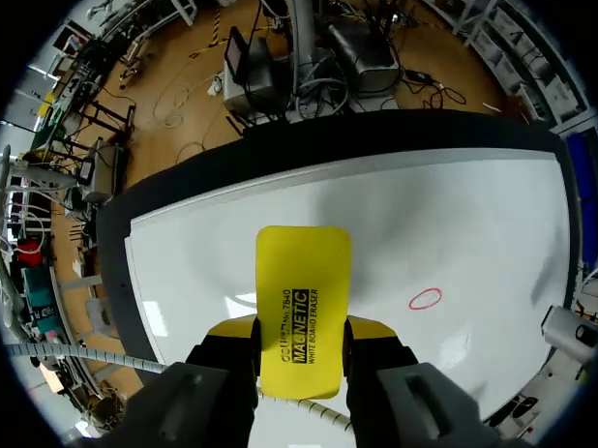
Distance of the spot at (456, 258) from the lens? 7 in
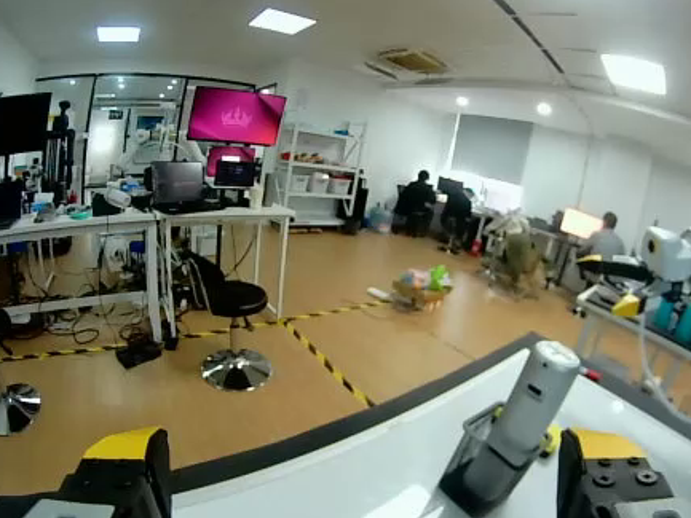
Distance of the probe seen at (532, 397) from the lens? 9 in
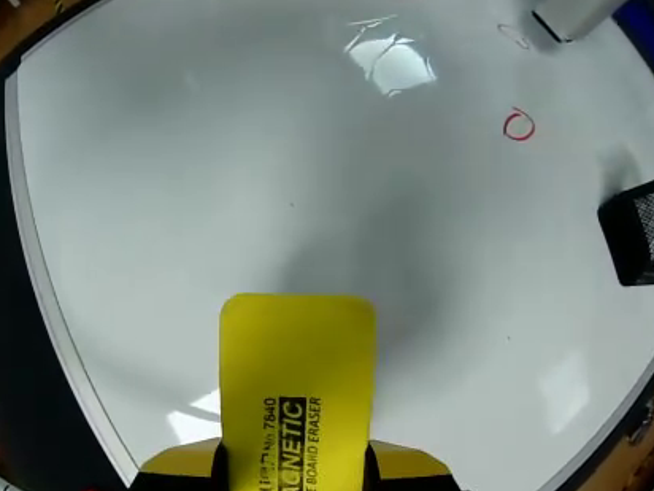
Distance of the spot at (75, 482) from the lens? 5 in
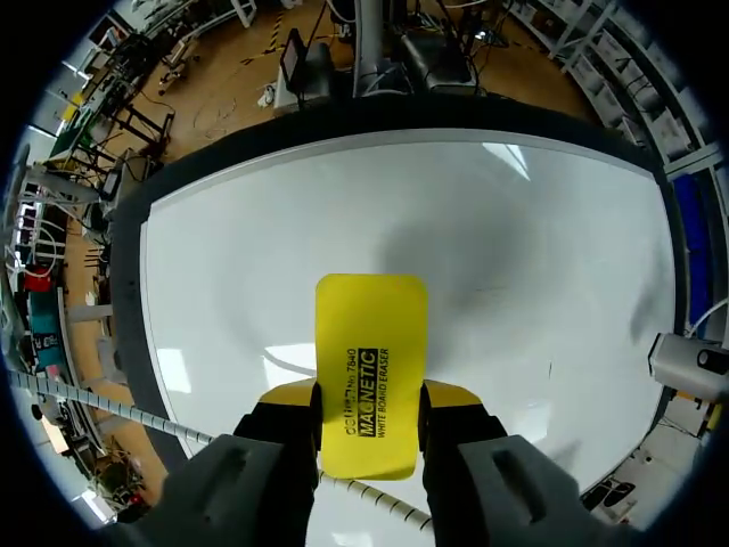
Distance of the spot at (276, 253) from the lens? 8 in
